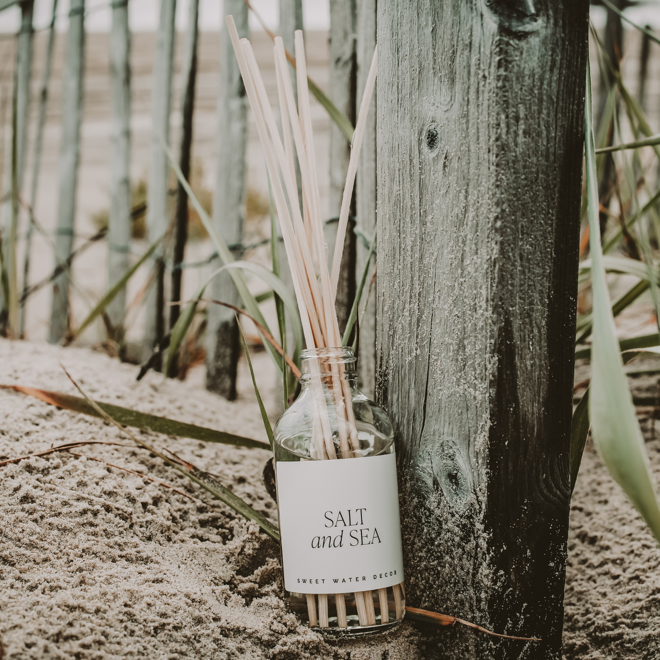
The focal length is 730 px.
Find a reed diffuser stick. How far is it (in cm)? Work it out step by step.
Location: (351, 171)
Endpoints: (334, 299), (375, 48)
Apparent size = √((375 − 334)² + (299 − 48)²) = 254 px
Actual size ≈ 10.3 cm
Distance from the camera = focal length × actual size / apparent size = 730 × 10.3 / 254 = 29.6 cm
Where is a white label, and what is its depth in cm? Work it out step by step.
Location: (340, 524)
Endpoints: (335, 461), (345, 593)
Apparent size = √((345 − 335)² + (593 − 461)²) = 132 px
Actual size ≈ 4.9 cm
Distance from the camera = focal length × actual size / apparent size = 730 × 4.9 / 132 = 27.1 cm
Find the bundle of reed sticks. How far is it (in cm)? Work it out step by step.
Location: (313, 261)
Endpoints: (280, 39), (359, 621)
Apparent size = √((359 − 280)² + (621 − 39)²) = 587 px
Actual size ≈ 23.1 cm
Distance from the camera = focal length × actual size / apparent size = 730 × 23.1 / 587 = 28.7 cm
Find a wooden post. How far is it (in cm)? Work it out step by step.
Location: (483, 305)
Endpoints: (473, 0), (487, 656)
Apparent size = √((487 − 473)² + (656 − 0)²) = 656 px
Actual size ≈ 24.4 cm
Distance from the camera = focal length × actual size / apparent size = 730 × 24.4 / 656 = 27.2 cm
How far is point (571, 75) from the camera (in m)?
0.266
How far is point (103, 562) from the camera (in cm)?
28.6
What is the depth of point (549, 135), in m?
0.265
